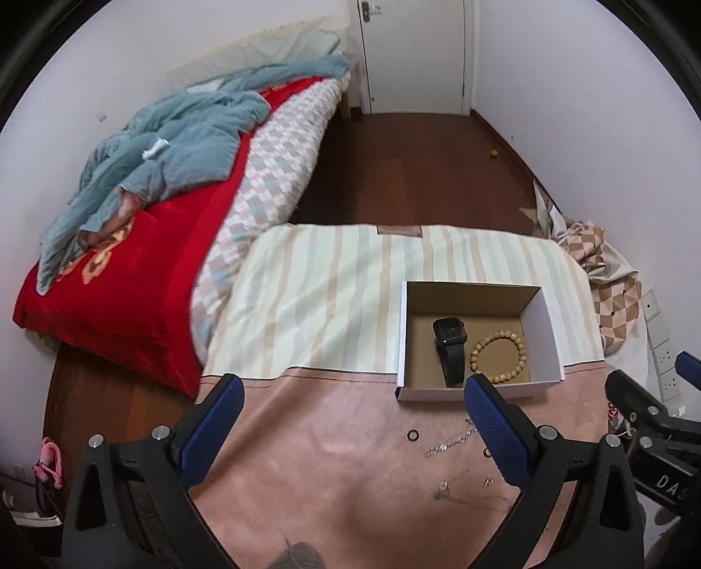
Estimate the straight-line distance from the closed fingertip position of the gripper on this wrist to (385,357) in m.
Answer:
0.20

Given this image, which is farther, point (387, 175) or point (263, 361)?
point (387, 175)

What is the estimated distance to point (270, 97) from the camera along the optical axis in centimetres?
95.8

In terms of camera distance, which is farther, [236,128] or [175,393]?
[175,393]

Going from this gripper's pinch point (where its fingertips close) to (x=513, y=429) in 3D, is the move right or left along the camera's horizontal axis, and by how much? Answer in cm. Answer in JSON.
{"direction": "right", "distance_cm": 5.1}

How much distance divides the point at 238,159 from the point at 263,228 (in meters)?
0.26

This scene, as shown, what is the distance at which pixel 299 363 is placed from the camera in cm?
30.1

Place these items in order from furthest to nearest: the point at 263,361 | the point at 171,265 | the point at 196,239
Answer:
the point at 196,239 → the point at 171,265 → the point at 263,361

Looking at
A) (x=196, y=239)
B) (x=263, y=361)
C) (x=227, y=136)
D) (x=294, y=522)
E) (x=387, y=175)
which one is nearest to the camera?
(x=294, y=522)

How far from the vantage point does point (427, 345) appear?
32.0 centimetres

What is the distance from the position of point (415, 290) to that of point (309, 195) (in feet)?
3.64

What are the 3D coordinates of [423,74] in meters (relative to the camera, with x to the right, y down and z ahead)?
(0.561, -1.752, 1.518)

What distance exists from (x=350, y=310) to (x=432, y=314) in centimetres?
10.7

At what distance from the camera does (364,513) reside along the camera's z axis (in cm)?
22.0

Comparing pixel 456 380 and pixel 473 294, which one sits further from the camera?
pixel 473 294

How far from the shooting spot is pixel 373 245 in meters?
0.41

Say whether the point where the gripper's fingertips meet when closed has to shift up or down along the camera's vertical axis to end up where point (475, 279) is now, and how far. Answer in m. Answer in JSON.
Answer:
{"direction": "up", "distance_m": 0.061}

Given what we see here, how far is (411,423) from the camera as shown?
0.27m

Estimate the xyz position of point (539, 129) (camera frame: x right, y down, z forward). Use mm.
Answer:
(970, -867, 932)

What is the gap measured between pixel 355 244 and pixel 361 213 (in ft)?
2.54

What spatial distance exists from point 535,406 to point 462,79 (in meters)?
2.35

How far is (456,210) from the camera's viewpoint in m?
1.10

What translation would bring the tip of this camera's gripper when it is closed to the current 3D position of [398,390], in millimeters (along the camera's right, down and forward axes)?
(44, 54, 113)

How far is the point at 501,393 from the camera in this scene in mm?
238

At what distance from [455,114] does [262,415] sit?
2487 millimetres

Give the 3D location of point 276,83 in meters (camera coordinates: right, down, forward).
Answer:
(-0.461, -1.298, 1.203)

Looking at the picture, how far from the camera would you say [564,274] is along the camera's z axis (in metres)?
0.34
